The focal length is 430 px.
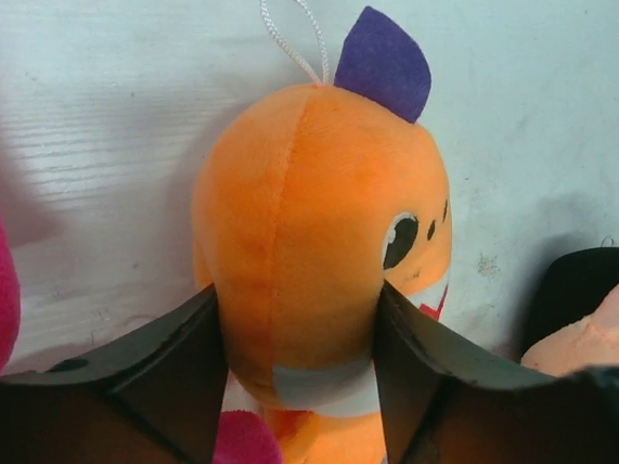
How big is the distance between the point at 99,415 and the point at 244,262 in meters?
0.058

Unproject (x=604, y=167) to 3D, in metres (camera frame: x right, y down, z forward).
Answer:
(0.201, -0.044, 0.283)

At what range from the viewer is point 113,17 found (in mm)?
168

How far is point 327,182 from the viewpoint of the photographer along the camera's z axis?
4.46 inches

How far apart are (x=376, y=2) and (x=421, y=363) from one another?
0.615 feet

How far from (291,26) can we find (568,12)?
0.177m

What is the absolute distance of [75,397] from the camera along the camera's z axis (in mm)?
52

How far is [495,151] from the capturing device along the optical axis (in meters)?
0.247

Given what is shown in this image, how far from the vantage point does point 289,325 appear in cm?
11.3

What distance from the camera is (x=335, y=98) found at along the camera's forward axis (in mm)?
128

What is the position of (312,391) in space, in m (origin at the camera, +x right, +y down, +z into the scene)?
(0.001, 0.047, 0.125)

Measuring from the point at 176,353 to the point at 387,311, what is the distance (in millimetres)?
54

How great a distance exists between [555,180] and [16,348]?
0.303 meters

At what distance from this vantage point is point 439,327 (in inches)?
3.78

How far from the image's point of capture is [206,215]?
120mm

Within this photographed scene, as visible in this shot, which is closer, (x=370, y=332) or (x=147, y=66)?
(x=370, y=332)

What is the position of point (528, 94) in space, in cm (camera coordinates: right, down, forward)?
(13.0, -8.1, 24.9)

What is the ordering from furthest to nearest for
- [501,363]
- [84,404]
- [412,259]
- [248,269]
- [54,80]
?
[54,80] → [412,259] → [248,269] → [501,363] → [84,404]

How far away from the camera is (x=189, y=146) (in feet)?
0.608

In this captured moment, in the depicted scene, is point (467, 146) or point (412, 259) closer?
point (412, 259)

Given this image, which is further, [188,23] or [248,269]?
[188,23]

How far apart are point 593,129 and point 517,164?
2.69 inches

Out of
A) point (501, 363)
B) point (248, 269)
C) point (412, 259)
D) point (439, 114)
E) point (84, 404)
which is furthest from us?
point (439, 114)
